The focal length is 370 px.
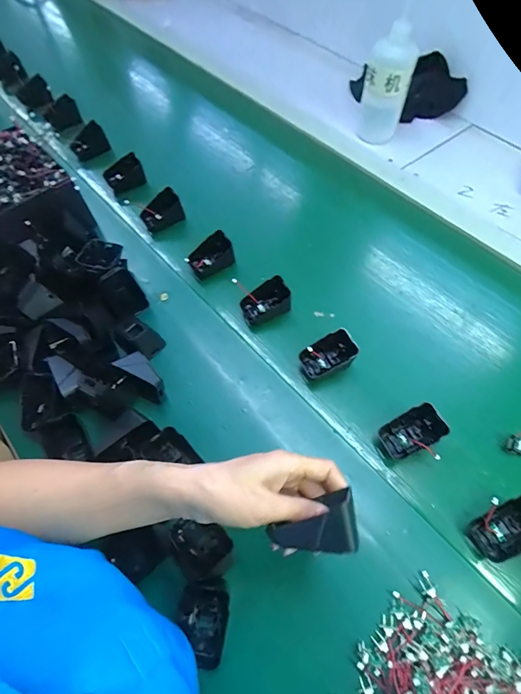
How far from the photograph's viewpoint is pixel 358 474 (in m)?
0.40

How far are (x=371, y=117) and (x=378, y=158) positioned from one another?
69mm

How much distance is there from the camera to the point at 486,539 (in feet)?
1.17

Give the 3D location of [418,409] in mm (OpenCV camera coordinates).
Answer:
(178, 72, 404)

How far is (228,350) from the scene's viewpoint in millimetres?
487

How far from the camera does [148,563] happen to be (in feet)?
1.18

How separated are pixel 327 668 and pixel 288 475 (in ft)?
0.62

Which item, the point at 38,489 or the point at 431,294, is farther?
the point at 431,294

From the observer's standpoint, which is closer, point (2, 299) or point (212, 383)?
point (212, 383)

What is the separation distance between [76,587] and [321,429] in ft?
0.92

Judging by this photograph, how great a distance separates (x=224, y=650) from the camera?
1.053 ft

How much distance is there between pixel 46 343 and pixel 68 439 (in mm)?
125

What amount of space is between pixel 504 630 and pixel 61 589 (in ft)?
1.24

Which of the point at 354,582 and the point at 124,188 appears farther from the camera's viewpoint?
the point at 124,188

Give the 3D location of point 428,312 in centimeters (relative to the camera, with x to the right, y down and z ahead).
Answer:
(24.1, -4.6, 52.4)

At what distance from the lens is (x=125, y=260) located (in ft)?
1.87

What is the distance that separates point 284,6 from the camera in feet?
3.79

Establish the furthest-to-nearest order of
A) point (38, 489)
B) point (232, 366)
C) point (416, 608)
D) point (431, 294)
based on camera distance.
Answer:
point (431, 294)
point (232, 366)
point (416, 608)
point (38, 489)

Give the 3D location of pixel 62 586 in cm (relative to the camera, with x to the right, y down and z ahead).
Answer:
(-11.8, 14.3, 21.4)

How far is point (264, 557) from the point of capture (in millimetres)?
358

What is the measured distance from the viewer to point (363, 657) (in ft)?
1.00

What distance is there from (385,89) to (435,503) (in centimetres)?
68.6

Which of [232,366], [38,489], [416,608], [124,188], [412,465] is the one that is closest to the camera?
[38,489]
